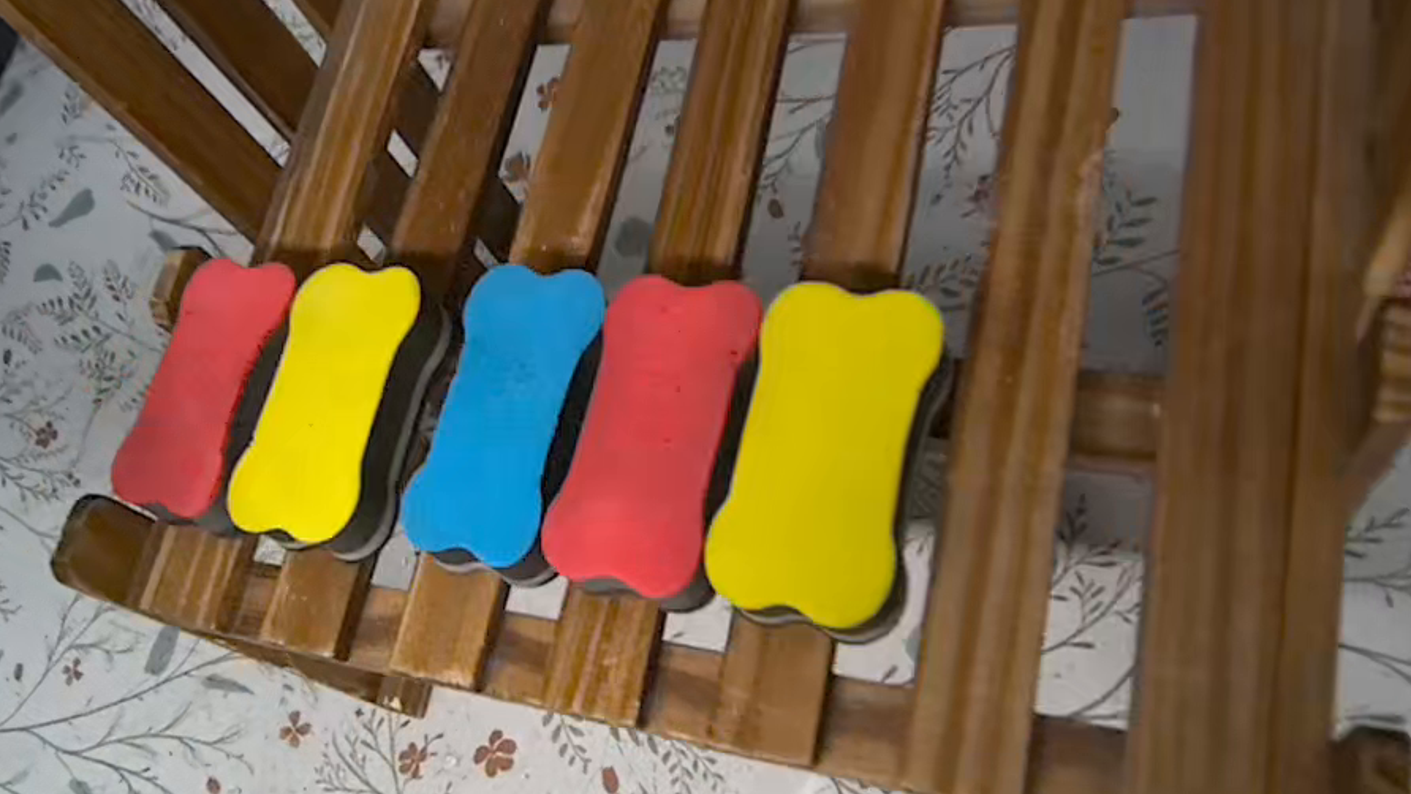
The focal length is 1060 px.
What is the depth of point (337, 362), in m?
0.280
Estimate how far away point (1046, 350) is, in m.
0.236
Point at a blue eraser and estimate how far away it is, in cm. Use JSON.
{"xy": [533, 317], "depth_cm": 26.5}
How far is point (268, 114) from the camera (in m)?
0.332
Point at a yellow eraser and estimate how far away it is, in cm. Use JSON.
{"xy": [850, 350], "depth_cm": 23.3}
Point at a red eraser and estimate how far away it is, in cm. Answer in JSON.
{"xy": [628, 514], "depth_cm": 23.7}
